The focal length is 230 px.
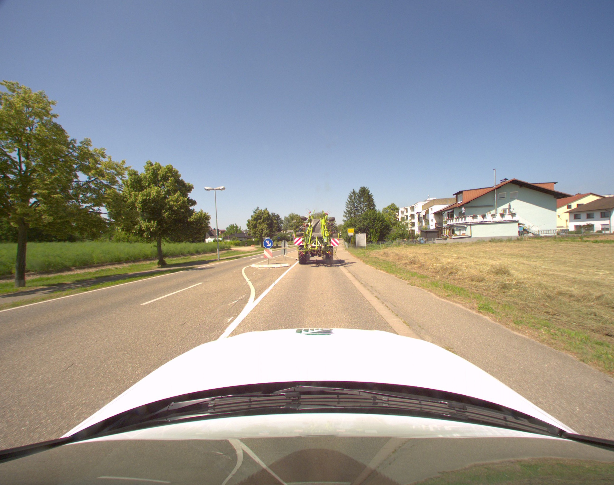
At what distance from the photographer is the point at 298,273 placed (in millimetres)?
11132

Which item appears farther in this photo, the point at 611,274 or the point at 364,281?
the point at 611,274

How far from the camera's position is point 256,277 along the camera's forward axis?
9.96 m

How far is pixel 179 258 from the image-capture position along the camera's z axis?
29.7 meters

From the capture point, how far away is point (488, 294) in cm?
635

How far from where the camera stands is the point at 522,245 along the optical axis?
24704 mm

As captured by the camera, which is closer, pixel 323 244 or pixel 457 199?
pixel 323 244

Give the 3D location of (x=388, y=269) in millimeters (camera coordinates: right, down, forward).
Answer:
(3763, 1350, 11196)

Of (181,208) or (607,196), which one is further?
(607,196)

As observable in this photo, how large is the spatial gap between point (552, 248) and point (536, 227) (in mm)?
19380

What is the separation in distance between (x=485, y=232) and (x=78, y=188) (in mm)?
42246

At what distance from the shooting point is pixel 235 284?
27.6 feet

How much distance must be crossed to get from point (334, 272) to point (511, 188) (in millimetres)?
40417

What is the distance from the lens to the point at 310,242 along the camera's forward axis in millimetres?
15227

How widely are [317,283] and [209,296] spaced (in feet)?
11.9

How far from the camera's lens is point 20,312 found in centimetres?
536

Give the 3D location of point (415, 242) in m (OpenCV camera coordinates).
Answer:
(15.66, 0.20, 34.55)

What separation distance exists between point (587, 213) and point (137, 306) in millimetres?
85682

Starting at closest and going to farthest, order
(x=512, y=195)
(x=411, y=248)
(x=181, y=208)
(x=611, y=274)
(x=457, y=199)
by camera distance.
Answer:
(x=611, y=274)
(x=181, y=208)
(x=411, y=248)
(x=512, y=195)
(x=457, y=199)

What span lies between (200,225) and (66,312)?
1485 cm

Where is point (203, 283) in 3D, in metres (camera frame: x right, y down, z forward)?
(-4.17, 1.60, 8.91)

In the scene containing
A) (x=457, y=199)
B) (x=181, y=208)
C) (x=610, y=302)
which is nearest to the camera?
(x=610, y=302)

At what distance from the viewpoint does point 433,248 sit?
28.1m
